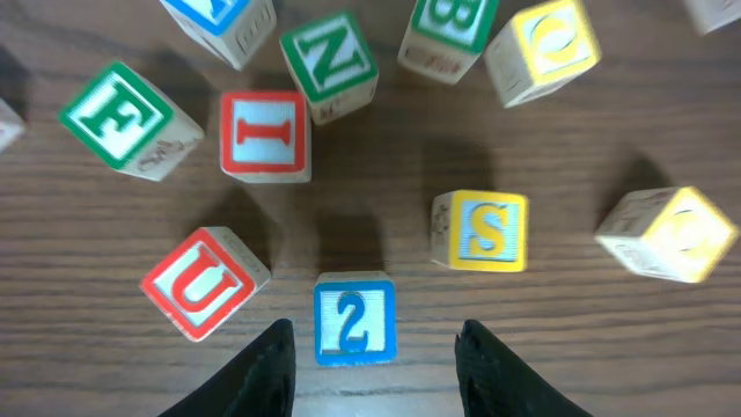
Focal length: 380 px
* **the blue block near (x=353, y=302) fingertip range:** 1.7 inches
